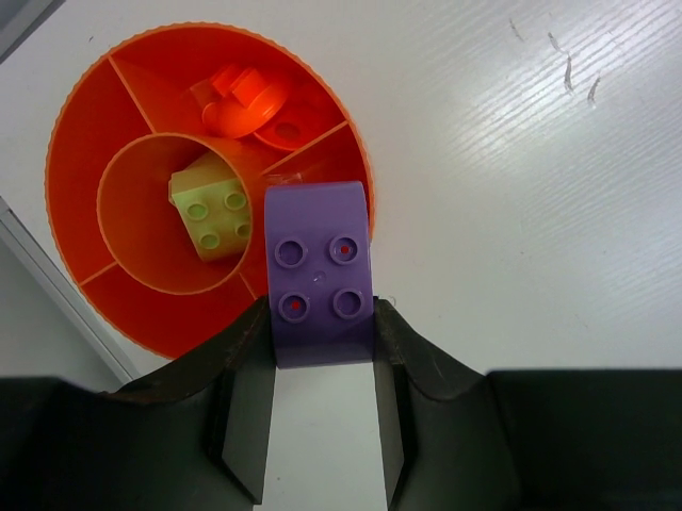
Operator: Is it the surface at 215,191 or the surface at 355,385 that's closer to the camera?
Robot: The surface at 215,191, by the look of it.
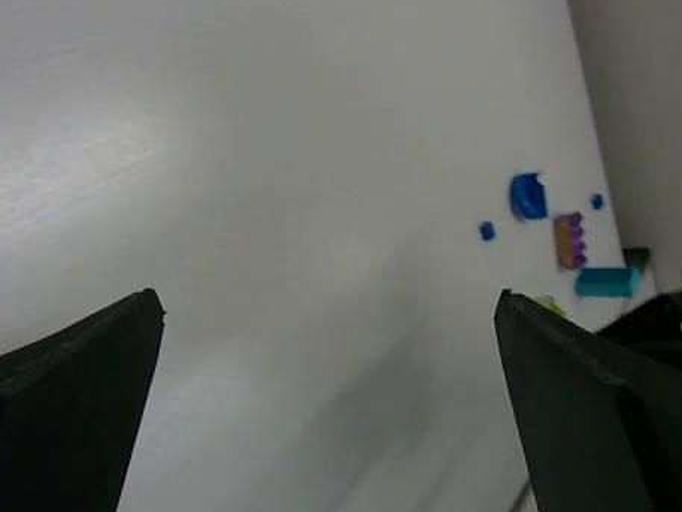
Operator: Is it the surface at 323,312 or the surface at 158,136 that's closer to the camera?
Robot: The surface at 158,136, by the look of it.
